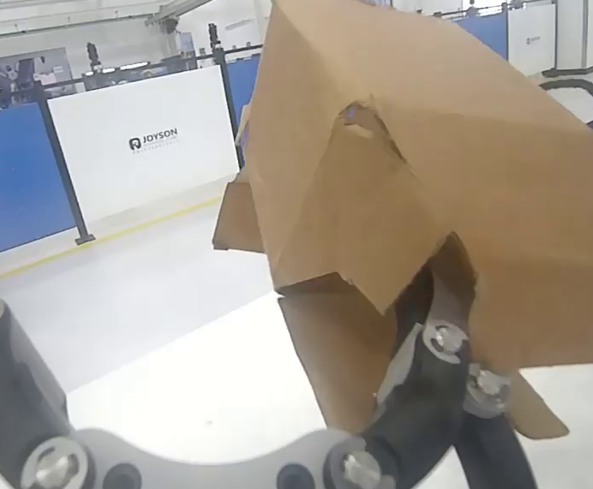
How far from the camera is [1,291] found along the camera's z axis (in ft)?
8.040

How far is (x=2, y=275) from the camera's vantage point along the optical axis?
2635mm

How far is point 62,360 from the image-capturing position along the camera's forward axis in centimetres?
181.1

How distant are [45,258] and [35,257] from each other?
8.3 cm

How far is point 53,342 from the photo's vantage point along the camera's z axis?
1936 mm

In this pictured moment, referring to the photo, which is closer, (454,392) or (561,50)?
(454,392)

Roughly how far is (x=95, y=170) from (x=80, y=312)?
130.9 centimetres

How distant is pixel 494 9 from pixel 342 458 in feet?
22.426

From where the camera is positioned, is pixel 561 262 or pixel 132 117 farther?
pixel 132 117

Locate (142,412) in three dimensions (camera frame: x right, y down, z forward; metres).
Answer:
(-0.200, 0.222, 0.531)

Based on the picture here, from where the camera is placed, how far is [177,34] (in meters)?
5.405

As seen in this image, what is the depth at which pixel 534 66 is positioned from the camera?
5409 mm

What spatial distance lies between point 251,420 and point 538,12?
6270 mm

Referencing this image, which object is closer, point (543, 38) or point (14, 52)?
point (14, 52)

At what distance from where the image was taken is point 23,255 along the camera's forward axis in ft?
9.410

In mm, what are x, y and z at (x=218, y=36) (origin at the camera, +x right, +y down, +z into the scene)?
(-1082, -3018, 5592)

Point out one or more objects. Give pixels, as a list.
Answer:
- carton (437,194)

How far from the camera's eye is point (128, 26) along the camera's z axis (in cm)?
508.4
